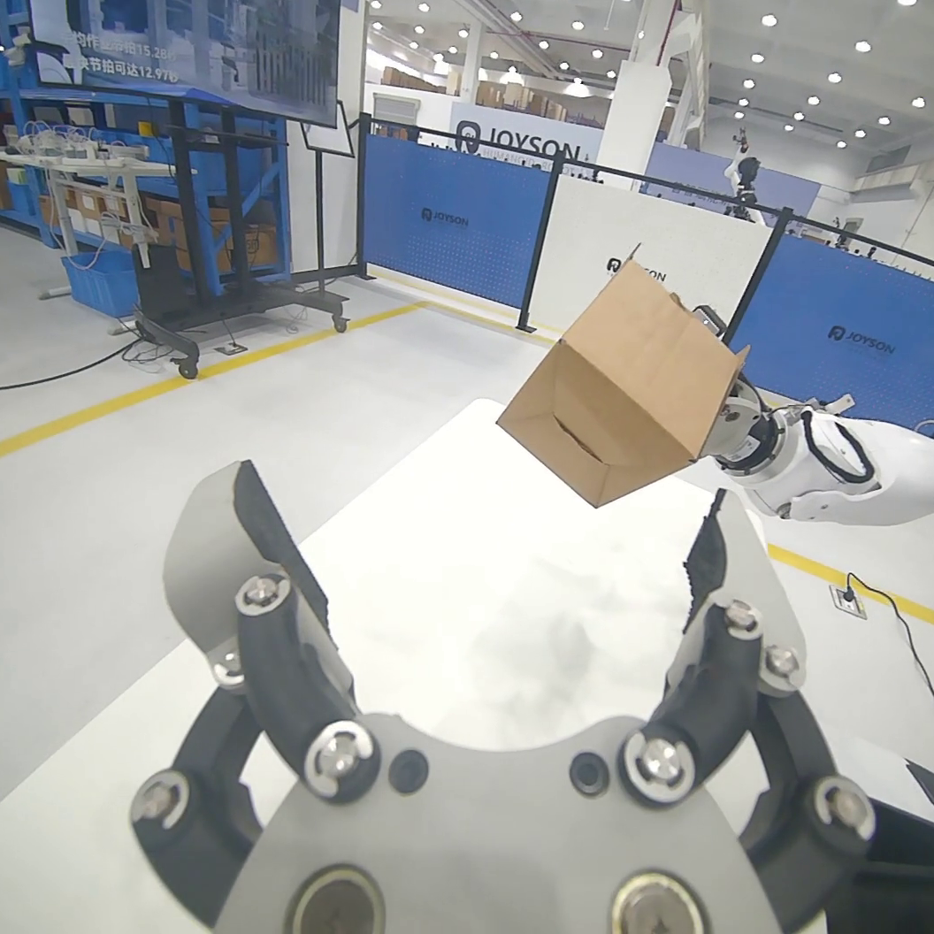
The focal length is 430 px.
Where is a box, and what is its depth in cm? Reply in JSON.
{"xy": [623, 403], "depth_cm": 18.2}
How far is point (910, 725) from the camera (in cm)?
115.3
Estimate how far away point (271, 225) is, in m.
2.66
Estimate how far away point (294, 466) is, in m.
1.53
